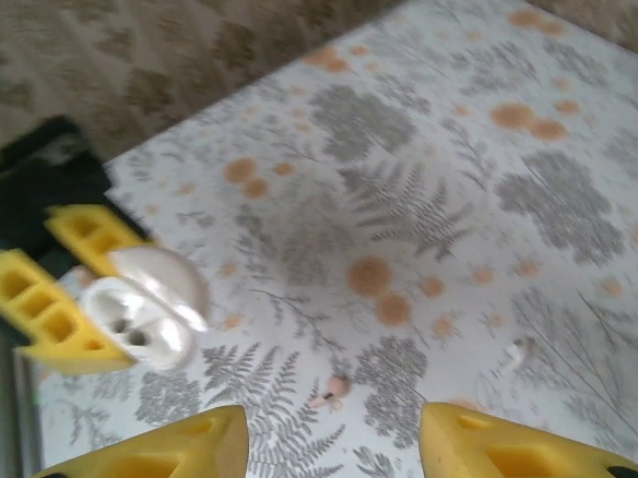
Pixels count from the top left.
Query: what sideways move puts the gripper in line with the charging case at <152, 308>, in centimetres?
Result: 7.0 centimetres to the left.
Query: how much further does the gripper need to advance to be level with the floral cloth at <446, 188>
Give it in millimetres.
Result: 339 millimetres.
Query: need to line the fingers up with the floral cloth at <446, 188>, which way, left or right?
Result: Right.
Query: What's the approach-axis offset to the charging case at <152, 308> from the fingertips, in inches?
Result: 3.0 inches.
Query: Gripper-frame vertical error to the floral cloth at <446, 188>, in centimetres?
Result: 4.0 centimetres down.
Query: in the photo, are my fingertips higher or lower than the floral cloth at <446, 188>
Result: Lower.
